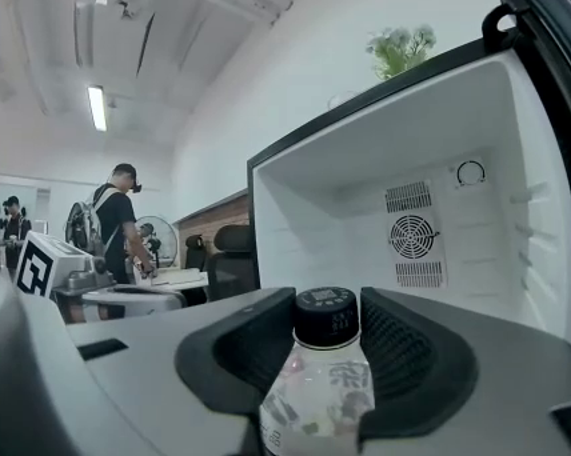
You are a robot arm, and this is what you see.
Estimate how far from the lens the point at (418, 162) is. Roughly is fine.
11 in
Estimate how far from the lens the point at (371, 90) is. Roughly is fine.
6 in
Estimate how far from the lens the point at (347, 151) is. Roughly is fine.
10 in
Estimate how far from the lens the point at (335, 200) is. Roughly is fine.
18 in
